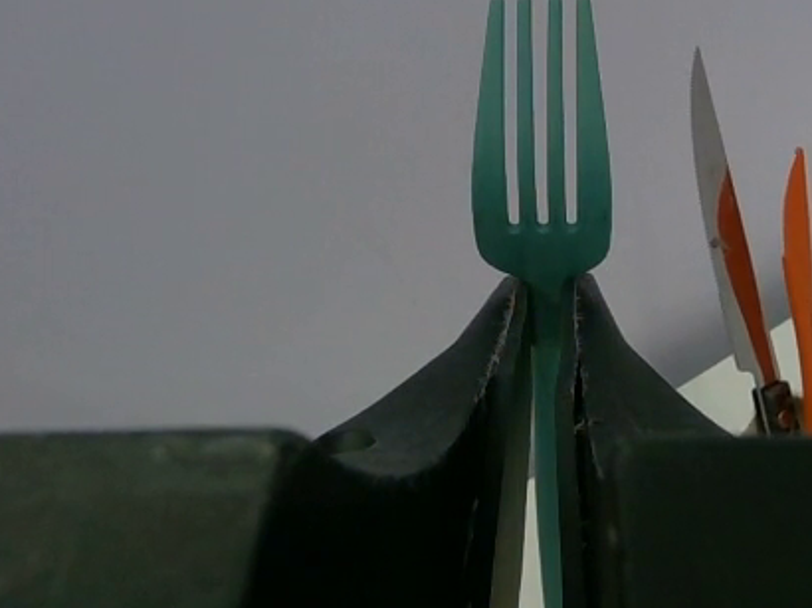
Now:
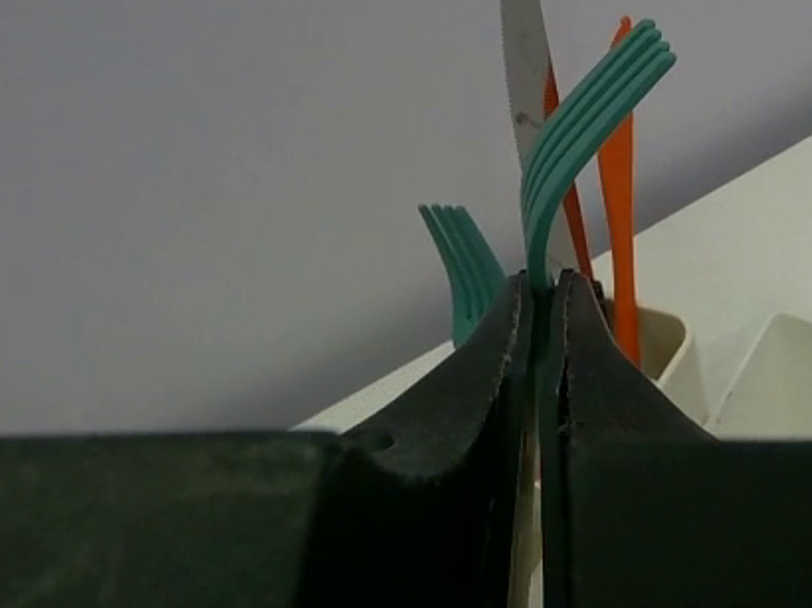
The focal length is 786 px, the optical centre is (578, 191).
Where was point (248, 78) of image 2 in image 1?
[451, 203]
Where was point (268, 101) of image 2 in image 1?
[466, 221]
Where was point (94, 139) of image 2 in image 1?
[329, 263]
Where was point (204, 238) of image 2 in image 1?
[412, 341]
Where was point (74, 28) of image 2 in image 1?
[319, 174]
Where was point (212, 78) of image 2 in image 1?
[423, 205]
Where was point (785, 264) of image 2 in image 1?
out of view
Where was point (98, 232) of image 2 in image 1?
[329, 340]
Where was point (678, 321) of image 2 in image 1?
out of view
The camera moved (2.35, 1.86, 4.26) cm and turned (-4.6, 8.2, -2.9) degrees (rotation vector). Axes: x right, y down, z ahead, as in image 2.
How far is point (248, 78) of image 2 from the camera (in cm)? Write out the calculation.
In image 1: (451, 203)
Lens distortion: small
With the camera's turn undone = (451, 203) rotated by (4.6, -8.2, 2.9) degrees = (333, 129)
Parallax in x = 333 - 248 = 85 px
Pixels from centre = 333 - 578 = -245 px
Depth = (focal length · move right - pixels from centre · move ahead) / parallax = (786 · 2.35 - (-245) · 4.26) / 85 = (1847.1 - (-1043.7)) / 85 = 2890.8 / 85 = 34.0 cm
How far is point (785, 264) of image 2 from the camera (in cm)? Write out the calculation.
In image 1: out of view, so can't triangulate
Estimated depth ≈ 40.8 cm
